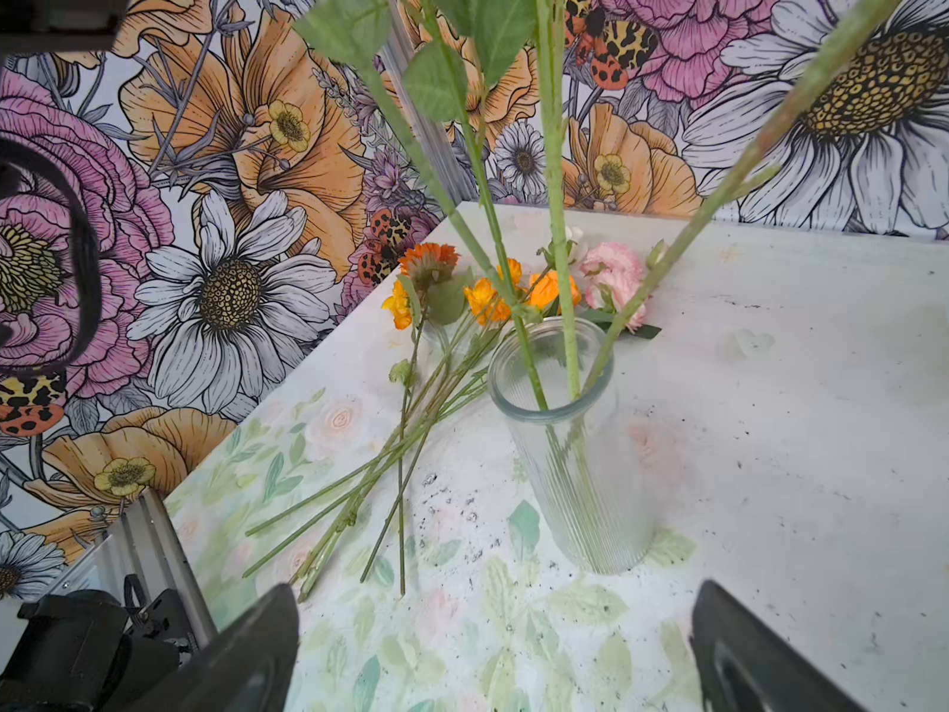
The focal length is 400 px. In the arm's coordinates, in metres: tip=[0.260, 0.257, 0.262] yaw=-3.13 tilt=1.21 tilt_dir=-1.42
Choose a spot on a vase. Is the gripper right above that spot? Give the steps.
Vase: at (574, 441)
Where the gripper would land: (617, 699)
Error right in the image ≈ 0.016 m, ignoring height (the point only appears left of the landing spot because of the viewpoint)
Error up in the image ≈ 0.089 m
Image right, in the arm's axes = (cos(yaw), sin(yaw)) = (cos(-3.13), sin(-3.13)) = (-1.000, -0.012)
Image up, in the arm's axes = (-sin(yaw), cos(yaw)) = (0.012, -1.000)
Move = error right · image right + error up · image up = 0.016 · (-1.000, -0.012) + 0.089 · (0.012, -1.000) = (-0.015, -0.089) m
New position = tip + move = (0.260, 0.257) + (-0.015, -0.089) = (0.245, 0.168) m
Length of the move = √((-0.015)² + (-0.089)²) = 0.090 m
Lined up (within 0.02 m)? 0.090 ≥ 0.02, so no
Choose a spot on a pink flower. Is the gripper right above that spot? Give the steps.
Pink flower: at (610, 258)
Where the gripper would land: (617, 699)
Error right in the image ≈ 0.077 m
Error up in the image ≈ 0.385 m
Image right, in the arm's axes = (cos(yaw), sin(yaw)) = (cos(-3.13), sin(-3.13)) = (-1.000, -0.012)
Image up, in the arm's axes = (-sin(yaw), cos(yaw)) = (0.012, -1.000)
Move = error right · image right + error up · image up = 0.077 · (-1.000, -0.012) + 0.385 · (0.012, -1.000) = (-0.072, -0.386) m
New position = tip + move = (0.260, 0.257) + (-0.072, -0.386) = (0.188, -0.129) m
Length of the move = √((-0.072)² + (-0.386)²) = 0.393 m
Lined up (within 0.02 m)? 0.393 ≥ 0.02, so no
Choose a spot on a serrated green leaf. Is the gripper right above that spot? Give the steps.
Serrated green leaf: at (428, 80)
Where the gripper would land: (617, 699)
Error right in the image ≈ -0.017 m
Error up in the image ≈ 0.233 m
Image right, in the arm's axes = (cos(yaw), sin(yaw)) = (cos(-3.13), sin(-3.13)) = (-1.000, -0.012)
Image up, in the arm's axes = (-sin(yaw), cos(yaw)) = (0.012, -1.000)
Move = error right · image right + error up · image up = -0.017 · (-1.000, -0.012) + 0.233 · (0.012, -1.000) = (0.020, -0.233) m
New position = tip + move = (0.260, 0.257) + (0.020, -0.233) = (0.280, 0.024) m
Length of the move = √(0.020² + (-0.233)²) = 0.234 m
Lined up (within 0.02 m)? 0.234 ≥ 0.02, so no
